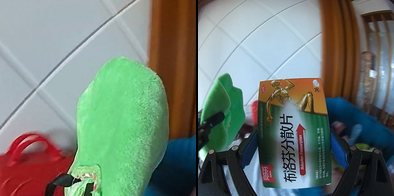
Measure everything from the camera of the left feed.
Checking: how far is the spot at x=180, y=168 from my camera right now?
~69.7 centimetres
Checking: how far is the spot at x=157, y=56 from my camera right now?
~85.2 centimetres
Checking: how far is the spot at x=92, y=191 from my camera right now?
~10.0 centimetres
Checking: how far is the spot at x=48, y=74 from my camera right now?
~76.4 centimetres
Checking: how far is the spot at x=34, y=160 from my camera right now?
~62.0 centimetres
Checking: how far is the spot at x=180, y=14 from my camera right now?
~87.8 centimetres
